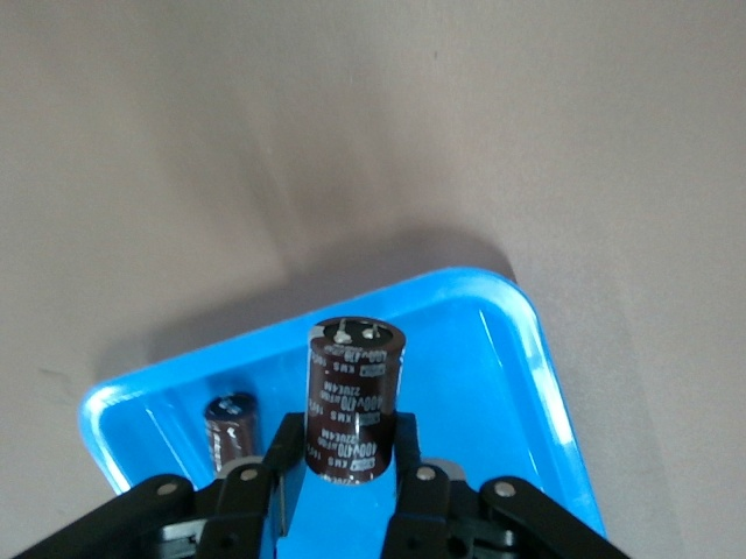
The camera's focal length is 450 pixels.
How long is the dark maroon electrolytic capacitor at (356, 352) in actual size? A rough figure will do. I'd put the dark maroon electrolytic capacitor at (356, 352) at 52 millimetres.
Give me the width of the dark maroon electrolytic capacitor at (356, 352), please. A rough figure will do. Best guess: 27 millimetres.
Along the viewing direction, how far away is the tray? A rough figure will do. 247 millimetres from the camera.
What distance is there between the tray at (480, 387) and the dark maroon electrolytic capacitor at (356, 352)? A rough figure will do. I'd say 136 millimetres.
